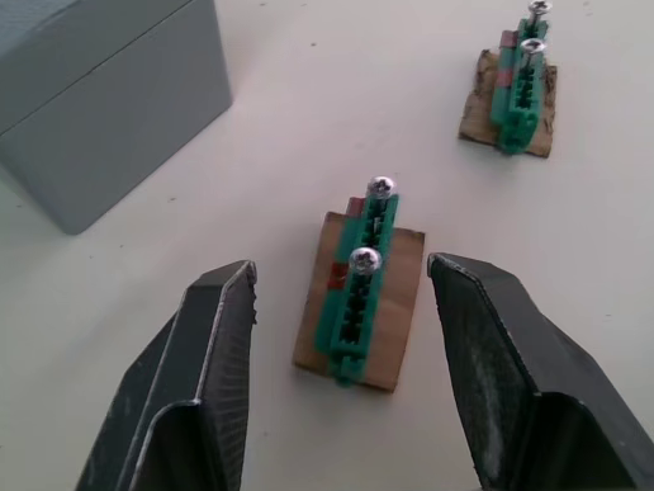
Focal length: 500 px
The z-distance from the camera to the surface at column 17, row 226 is 13 cm.
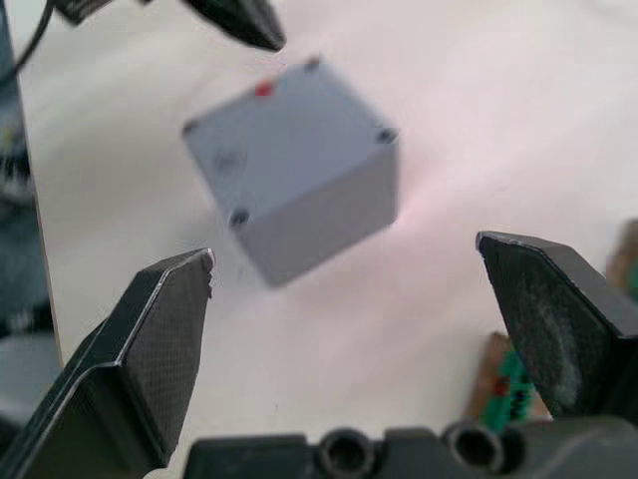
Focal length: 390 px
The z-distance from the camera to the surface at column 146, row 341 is 7 cm.
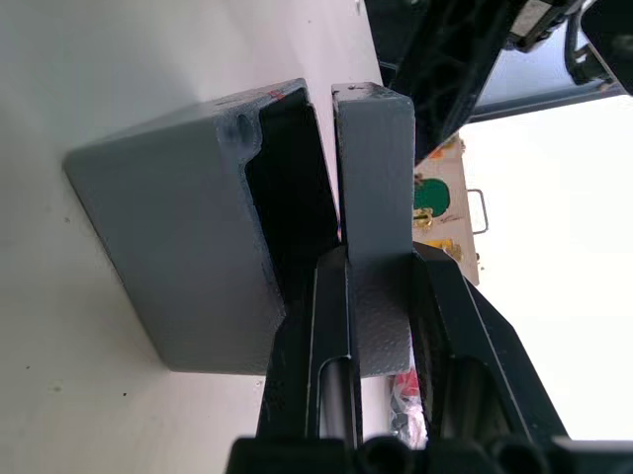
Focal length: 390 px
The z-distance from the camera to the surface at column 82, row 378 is 9 cm.
